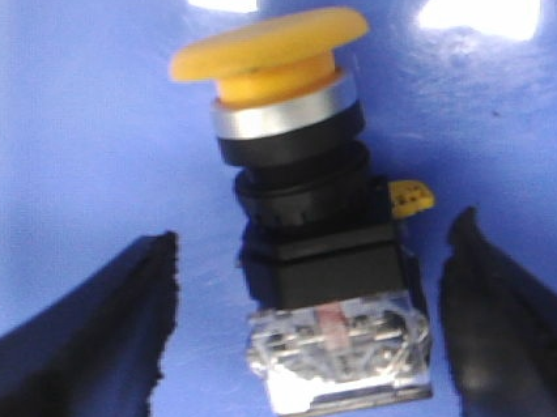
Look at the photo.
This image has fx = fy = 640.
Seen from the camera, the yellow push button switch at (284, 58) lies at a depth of 4.3 inches.
